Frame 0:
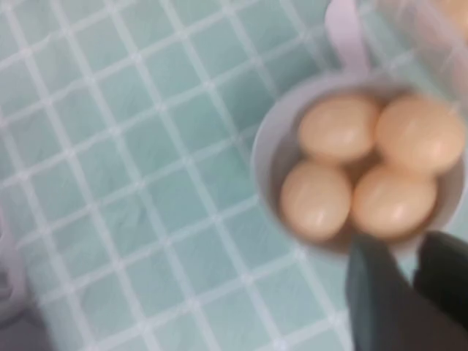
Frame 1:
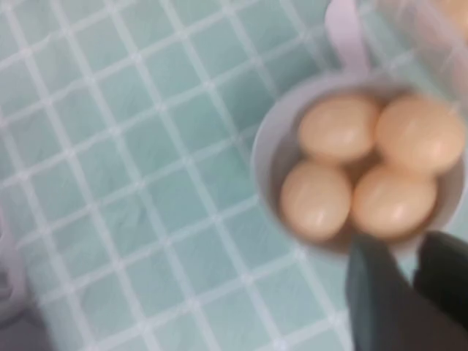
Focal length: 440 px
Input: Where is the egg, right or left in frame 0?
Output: right
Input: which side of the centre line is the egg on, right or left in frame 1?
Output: right
